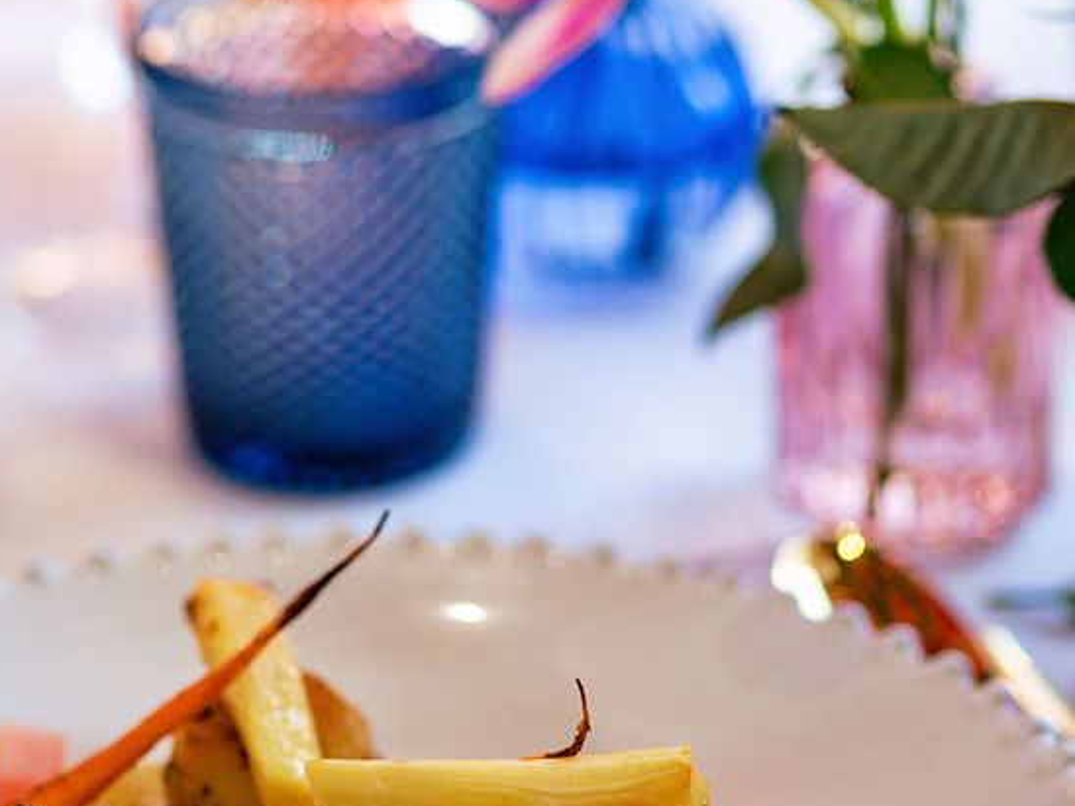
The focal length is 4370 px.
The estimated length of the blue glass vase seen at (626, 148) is 7.7 cm.
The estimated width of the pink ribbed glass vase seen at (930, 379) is 7.1 cm.
